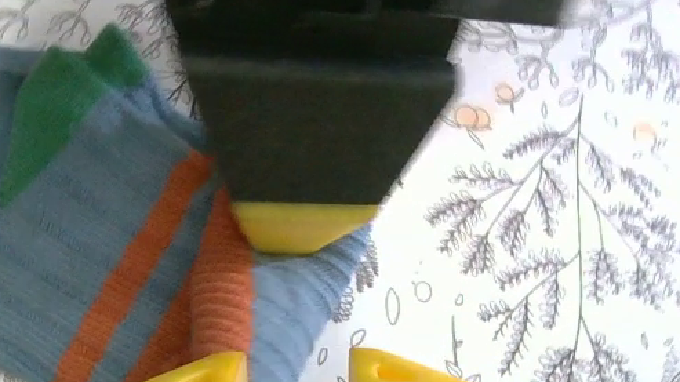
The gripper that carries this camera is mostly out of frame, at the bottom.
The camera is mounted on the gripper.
The side of the gripper that the sock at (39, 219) is on is the left.
The remaining forward travel before the fingers are even with the sock is 6.7cm.
